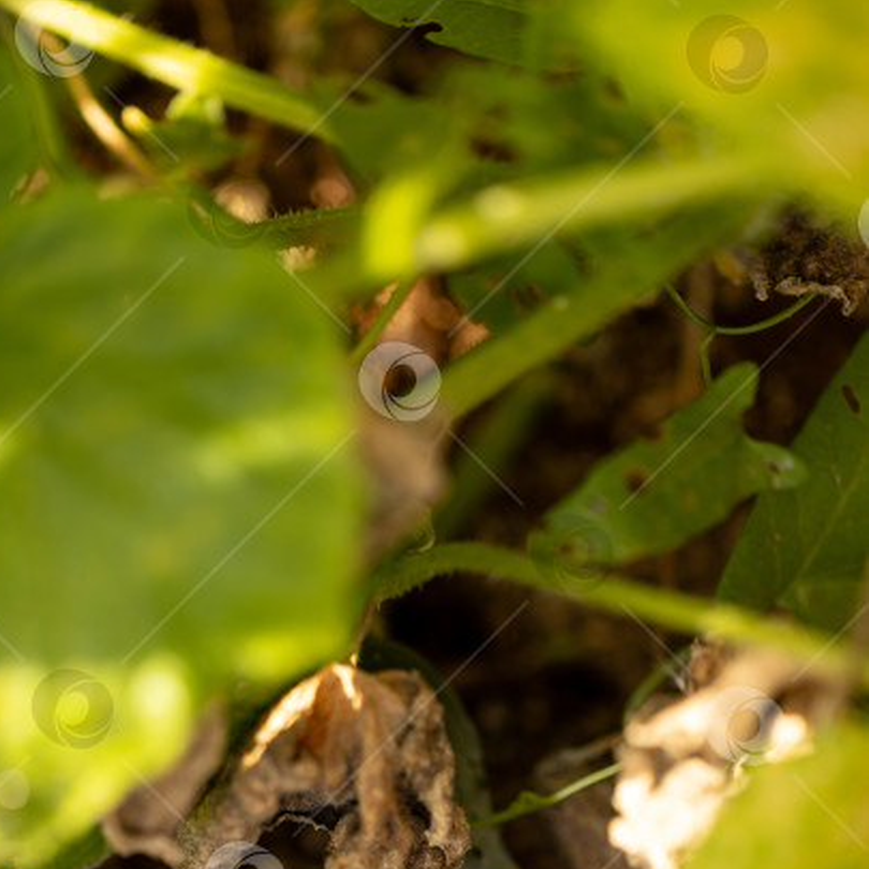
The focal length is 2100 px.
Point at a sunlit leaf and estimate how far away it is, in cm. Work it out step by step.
Position in the image: (674, 479)
Edge pixels: (550, 543), (756, 391)
Apparent size = √((756 - 550)² + (543 - 391)²) = 256 px
Real size ≈ 4.8 cm
Depth = focal length · real size / apparent size = 2100 · 4.8 / 256 = 39.4 cm
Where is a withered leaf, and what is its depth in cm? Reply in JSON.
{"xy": [367, 807], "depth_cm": 35.6}
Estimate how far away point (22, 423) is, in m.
0.30
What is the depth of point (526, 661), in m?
0.50
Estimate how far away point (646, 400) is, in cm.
51.5
